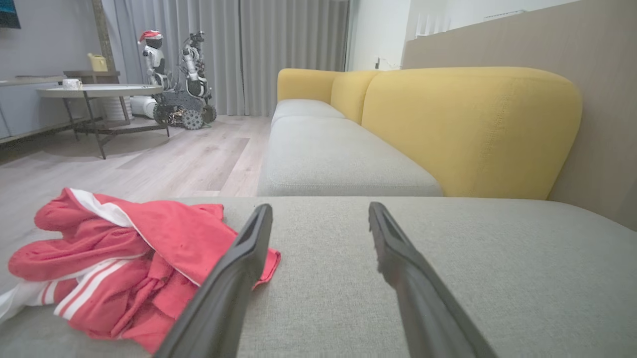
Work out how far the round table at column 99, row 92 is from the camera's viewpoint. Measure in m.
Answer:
1.525 meters.
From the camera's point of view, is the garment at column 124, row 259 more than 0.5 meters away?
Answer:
No.
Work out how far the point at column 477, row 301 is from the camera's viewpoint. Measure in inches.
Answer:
10.9 inches.
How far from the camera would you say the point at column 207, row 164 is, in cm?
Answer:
168.9 centimeters.
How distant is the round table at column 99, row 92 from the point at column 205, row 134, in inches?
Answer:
36.7 inches.
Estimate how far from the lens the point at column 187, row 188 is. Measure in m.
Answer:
1.339 meters.
